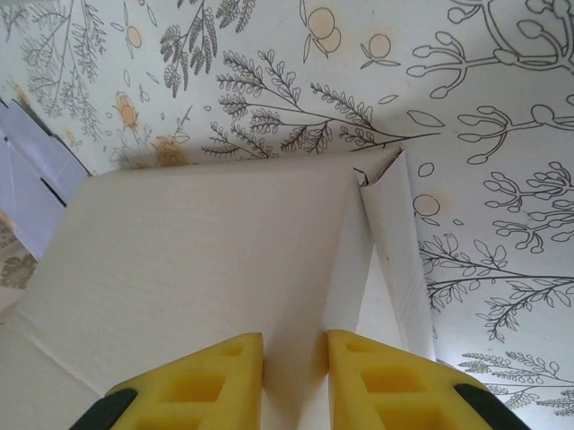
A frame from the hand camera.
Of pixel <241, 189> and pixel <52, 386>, pixel <52, 386> is higher.
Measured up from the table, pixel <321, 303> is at 54 millimeters.
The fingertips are 65 millimeters off the table.
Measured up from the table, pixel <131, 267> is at 58 millimeters.
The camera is 108 millimeters above the table.
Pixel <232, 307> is 61 millimeters above the table.
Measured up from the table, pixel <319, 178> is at 24 millimeters.
